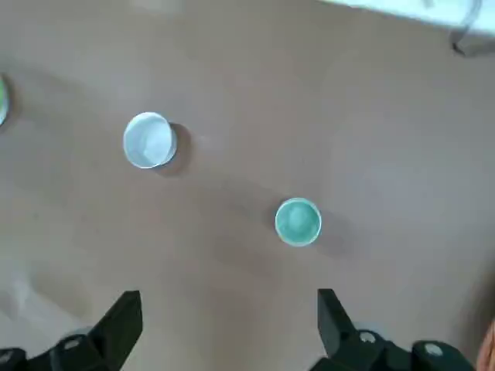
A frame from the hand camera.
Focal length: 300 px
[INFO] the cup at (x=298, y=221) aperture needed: 0.081 meters.
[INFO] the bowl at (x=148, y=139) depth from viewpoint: 0.669 meters.
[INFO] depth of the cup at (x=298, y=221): 0.558 meters.
